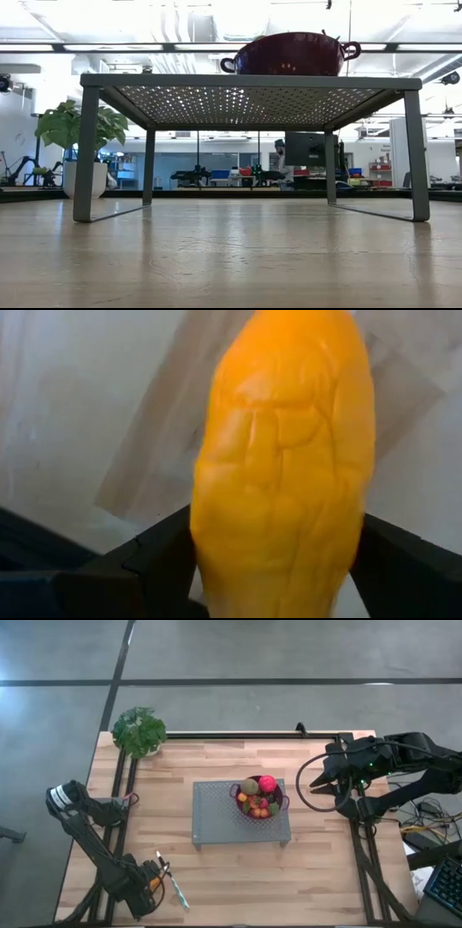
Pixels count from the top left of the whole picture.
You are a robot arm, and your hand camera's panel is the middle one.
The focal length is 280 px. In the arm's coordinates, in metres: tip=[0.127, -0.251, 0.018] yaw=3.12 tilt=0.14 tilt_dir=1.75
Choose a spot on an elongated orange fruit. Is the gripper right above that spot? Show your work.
Elongated orange fruit: pixel (281, 472)
Where the gripper would land: (270, 514)
Offset right in the picture ≈ -0.002 m
Offset up in the picture ≈ 0.035 m
Picture right, in the arm's axes = (cos(yaw), sin(yaw)) = (cos(3.12), sin(3.12)) = (-1.000, 0.022)
Picture up, in the arm's axes = (-sin(yaw), cos(yaw)) = (-0.022, -1.000)
Move = offset right · picture right + offset up · picture up = -0.002 · (-1.000, 0.022) + 0.035 · (-0.022, -1.000) = (0.001, -0.035) m
Goal = tip + move = (0.127, -0.251) + (0.001, -0.035) = (0.128, -0.286) m
Length of the move = √(0.001² + (-0.035)²) = 0.035 m
Lined up (within 0.02 m)? 0.035 ≥ 0.02, so no
